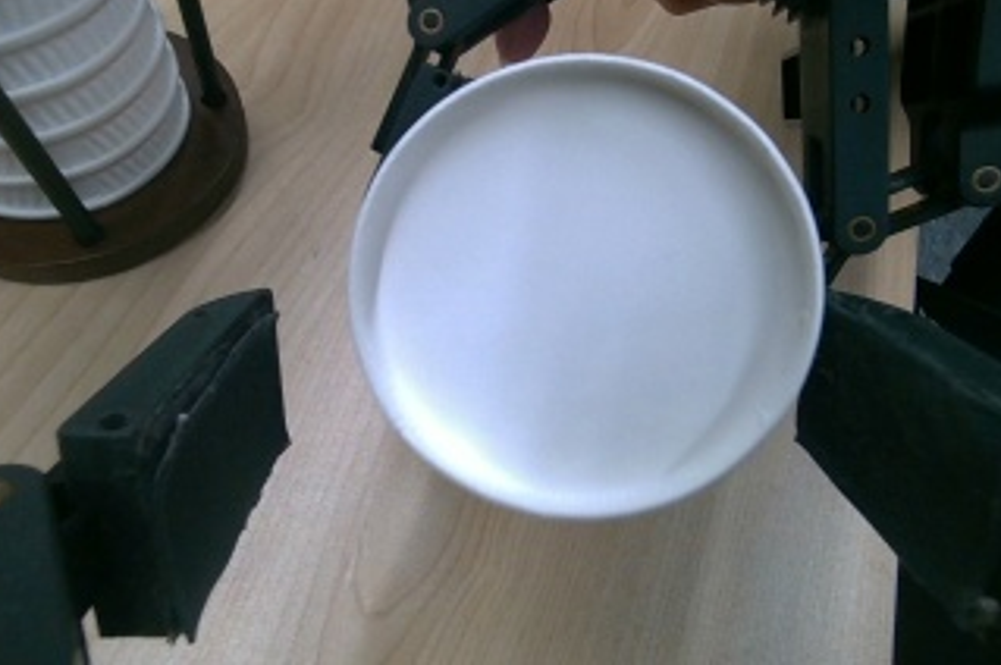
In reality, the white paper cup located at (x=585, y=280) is 5cm wide.
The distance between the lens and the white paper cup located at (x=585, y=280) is 8cm.
